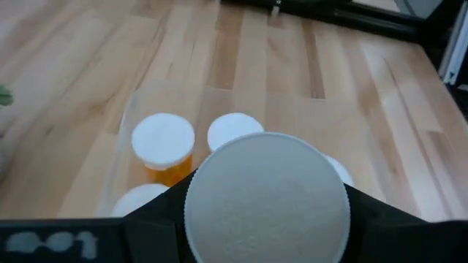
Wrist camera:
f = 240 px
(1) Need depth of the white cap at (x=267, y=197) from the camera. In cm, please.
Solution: 6.7 cm
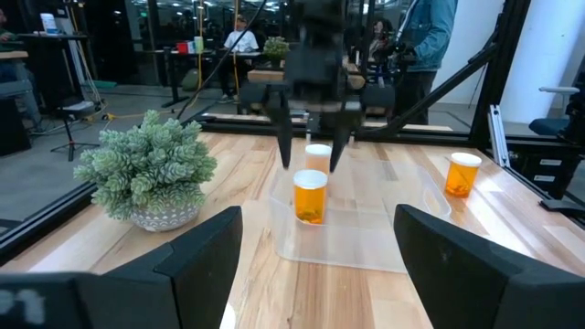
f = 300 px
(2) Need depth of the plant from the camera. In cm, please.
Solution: 33.9 cm
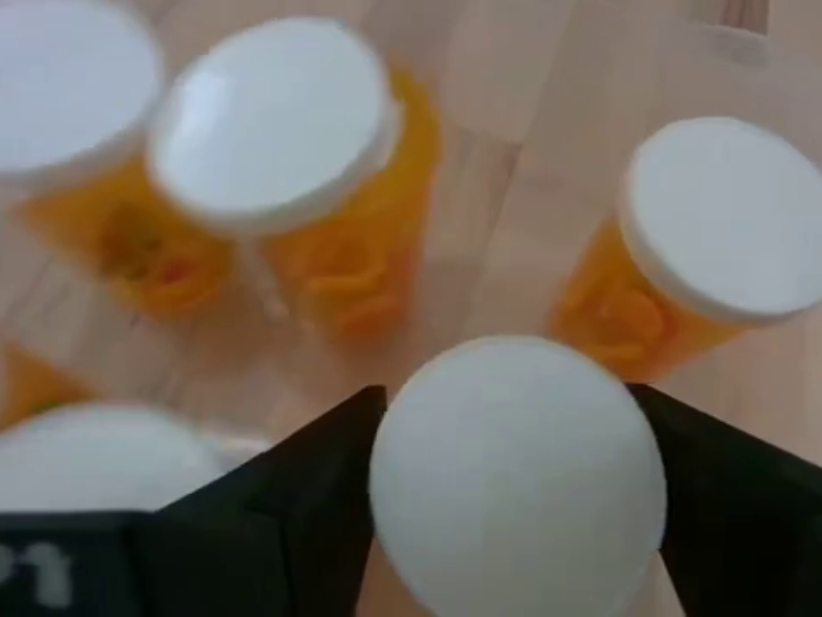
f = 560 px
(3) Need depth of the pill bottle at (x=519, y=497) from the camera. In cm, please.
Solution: 8.0 cm
